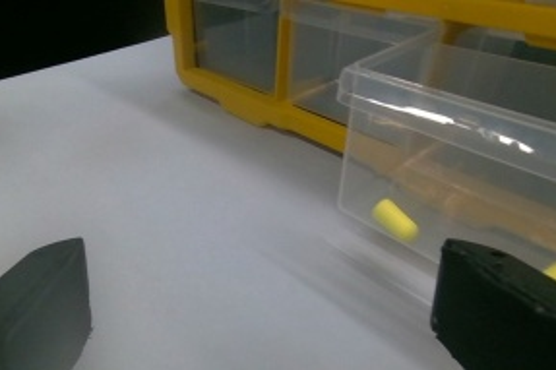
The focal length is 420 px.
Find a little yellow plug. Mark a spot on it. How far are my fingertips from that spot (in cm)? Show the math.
Where the fingertips would meet: pixel (255, 256), depth ≈ 11.2 cm
Little yellow plug: pixel (392, 217), depth ≈ 20.8 cm
Forward = object depth - fingertip depth = 20.8 - 11.2 = 9.6 cm
Right of the fingertips ≈ 7.5 cm
Down from the fingertips ≈ -1.3 cm
Distance = √(forward² + right² + down²) = √(9.6² + 7.5² + (-1.3)²) = 12.3 cm
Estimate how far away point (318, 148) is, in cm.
33.6
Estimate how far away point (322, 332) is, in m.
0.202
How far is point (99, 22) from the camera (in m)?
0.677
